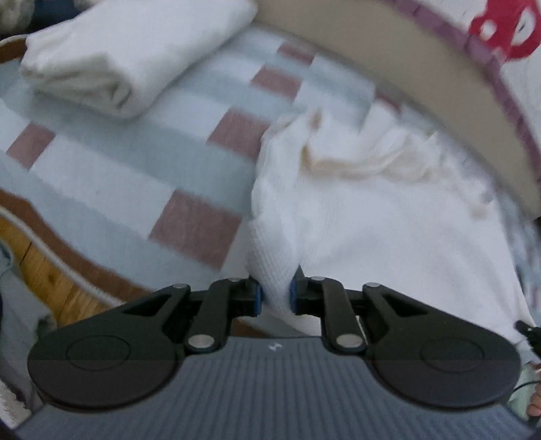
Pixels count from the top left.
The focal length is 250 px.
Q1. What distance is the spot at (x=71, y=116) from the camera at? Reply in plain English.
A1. The spot at (x=71, y=116) sits about 9.0in away.

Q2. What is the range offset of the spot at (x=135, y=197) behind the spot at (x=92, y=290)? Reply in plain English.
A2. Around 2.0in, I think.

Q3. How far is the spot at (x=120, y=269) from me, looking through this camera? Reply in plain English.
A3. It's about 7.1in away.

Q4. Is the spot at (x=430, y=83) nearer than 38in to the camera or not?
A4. Yep.

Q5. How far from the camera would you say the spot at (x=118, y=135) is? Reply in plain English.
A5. About 9.4in.

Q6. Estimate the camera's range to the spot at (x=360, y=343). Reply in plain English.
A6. Estimated at 2.3in.

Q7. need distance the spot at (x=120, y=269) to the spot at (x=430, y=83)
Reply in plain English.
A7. Estimated: 24.2in.

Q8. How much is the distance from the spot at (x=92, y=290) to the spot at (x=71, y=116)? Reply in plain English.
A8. They're about 8.7in apart.

